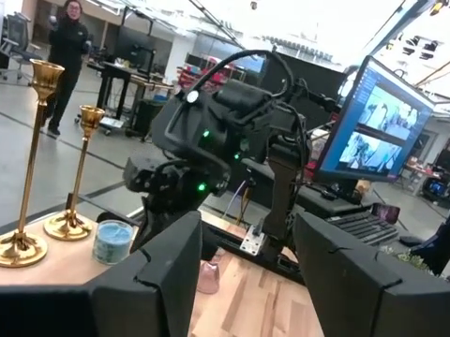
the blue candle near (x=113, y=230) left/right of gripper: Left.
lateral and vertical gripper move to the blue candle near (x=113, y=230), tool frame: 17.0 centimeters to the left, then 17.8 centimeters down.
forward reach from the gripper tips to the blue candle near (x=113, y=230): 29.1 centimeters.
